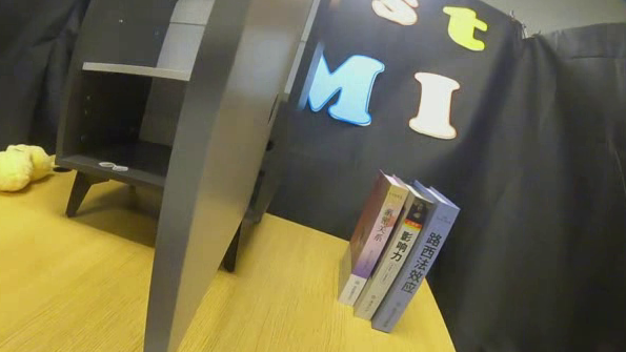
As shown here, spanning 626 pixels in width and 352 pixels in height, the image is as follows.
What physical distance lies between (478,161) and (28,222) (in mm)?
1258

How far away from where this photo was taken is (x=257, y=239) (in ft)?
2.174

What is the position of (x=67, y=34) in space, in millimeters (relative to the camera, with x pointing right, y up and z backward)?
(-732, 614, -815)

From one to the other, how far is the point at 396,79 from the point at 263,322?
0.979 metres

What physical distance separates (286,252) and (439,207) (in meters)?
0.330

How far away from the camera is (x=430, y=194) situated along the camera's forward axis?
50.5 cm

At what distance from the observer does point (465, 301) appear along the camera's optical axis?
0.901m

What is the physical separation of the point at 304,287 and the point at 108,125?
0.488 meters

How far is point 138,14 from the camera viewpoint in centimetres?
50.5

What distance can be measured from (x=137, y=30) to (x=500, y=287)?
44.34 inches

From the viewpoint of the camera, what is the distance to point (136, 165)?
0.493 meters

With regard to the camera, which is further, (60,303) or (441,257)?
(441,257)

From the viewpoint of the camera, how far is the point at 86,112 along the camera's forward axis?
46.7cm

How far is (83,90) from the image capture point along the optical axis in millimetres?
444

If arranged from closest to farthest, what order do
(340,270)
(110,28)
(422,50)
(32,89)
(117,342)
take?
(117,342), (110,28), (340,270), (32,89), (422,50)

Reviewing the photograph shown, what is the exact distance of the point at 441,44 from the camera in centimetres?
113.9

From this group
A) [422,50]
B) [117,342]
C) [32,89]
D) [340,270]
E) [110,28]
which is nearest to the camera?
[117,342]

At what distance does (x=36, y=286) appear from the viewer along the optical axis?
300 millimetres

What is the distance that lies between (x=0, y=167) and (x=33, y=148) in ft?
0.306

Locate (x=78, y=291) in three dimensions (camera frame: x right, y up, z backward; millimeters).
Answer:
(-299, -155, -329)

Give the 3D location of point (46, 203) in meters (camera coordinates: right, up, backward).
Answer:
(-0.502, -0.027, -0.499)

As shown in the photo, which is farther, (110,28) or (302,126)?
(302,126)

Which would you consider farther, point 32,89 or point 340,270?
point 32,89
